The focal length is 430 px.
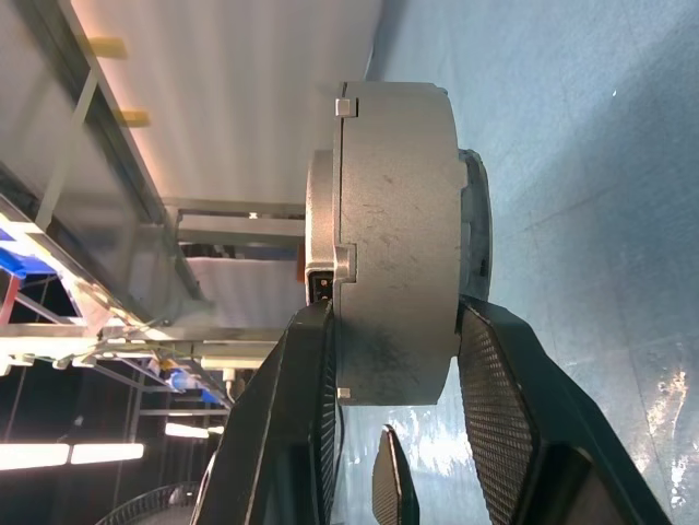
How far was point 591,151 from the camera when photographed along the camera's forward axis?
191 millimetres

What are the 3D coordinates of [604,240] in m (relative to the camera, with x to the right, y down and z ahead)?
(0.106, -0.009, 0.176)

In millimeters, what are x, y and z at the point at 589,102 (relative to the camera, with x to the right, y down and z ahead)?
(112, -74, 197)

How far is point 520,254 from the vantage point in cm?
23.5

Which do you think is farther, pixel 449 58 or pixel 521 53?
pixel 449 58

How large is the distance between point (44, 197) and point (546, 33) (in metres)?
0.54

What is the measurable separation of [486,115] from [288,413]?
0.927ft

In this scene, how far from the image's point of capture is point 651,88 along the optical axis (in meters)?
0.16

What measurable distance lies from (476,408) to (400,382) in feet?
0.07

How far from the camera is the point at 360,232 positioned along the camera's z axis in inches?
3.49

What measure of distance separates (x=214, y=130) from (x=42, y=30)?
13.64 inches

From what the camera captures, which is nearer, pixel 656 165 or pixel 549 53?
pixel 656 165

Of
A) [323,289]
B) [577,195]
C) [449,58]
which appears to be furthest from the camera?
[449,58]

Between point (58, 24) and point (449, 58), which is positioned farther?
point (58, 24)

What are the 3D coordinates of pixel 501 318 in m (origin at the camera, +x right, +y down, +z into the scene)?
(0.029, 0.010, 0.079)

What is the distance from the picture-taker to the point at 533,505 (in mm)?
62

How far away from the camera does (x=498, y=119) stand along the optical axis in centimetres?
27.8

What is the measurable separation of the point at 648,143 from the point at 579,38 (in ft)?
0.25

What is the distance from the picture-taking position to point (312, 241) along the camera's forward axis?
0.318ft

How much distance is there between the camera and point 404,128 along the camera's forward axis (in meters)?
0.10

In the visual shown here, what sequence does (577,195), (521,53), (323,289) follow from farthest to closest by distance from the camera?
(521,53) > (577,195) > (323,289)

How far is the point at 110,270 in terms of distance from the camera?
29.80 inches

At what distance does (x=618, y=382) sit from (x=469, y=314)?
12.2 cm
